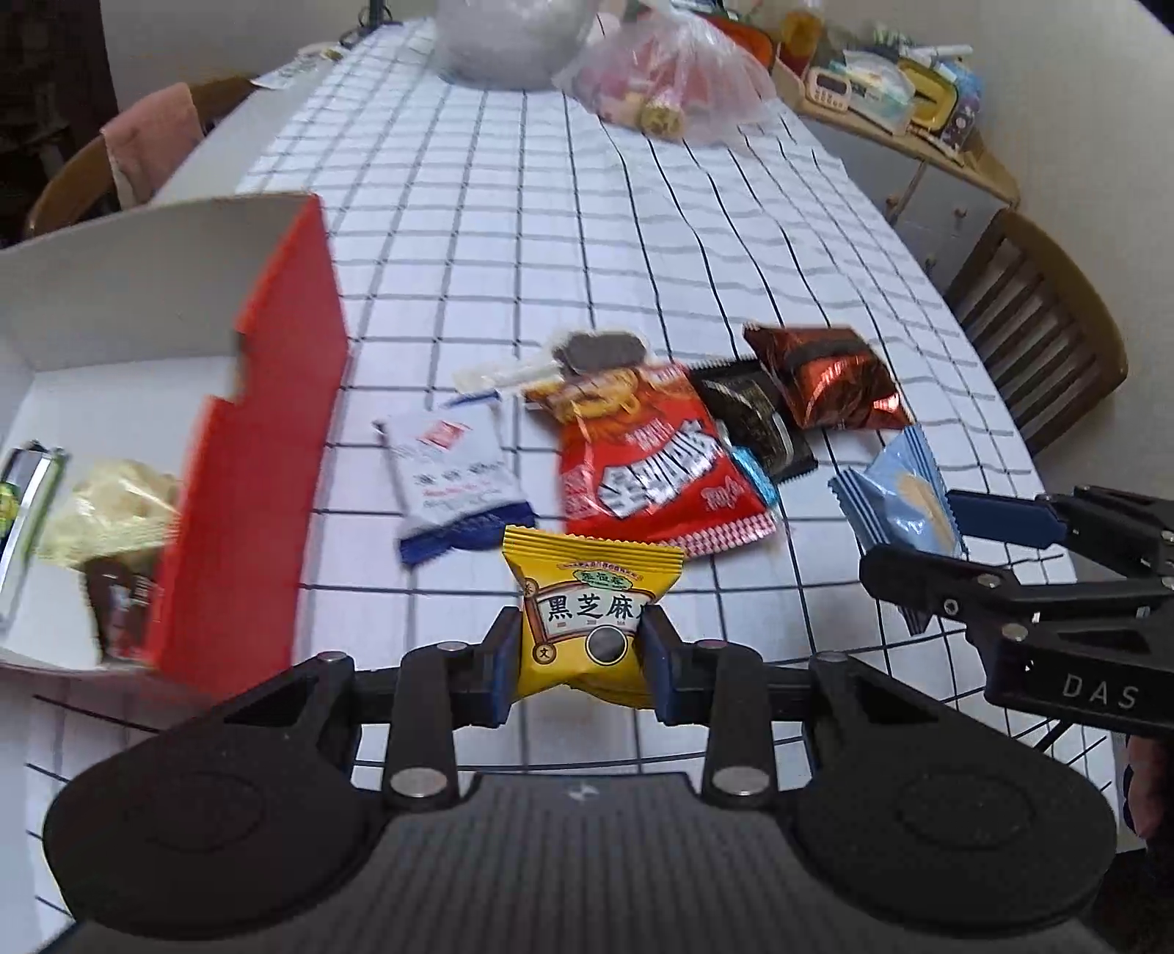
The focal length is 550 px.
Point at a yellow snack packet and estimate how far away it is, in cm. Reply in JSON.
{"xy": [585, 591], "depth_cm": 14.4}
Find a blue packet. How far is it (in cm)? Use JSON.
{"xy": [899, 501], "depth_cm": 15.3}
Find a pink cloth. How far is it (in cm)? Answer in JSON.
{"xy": [173, 133], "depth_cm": 48.3}
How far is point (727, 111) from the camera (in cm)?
47.7
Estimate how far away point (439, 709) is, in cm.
7.8
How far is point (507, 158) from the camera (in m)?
0.435
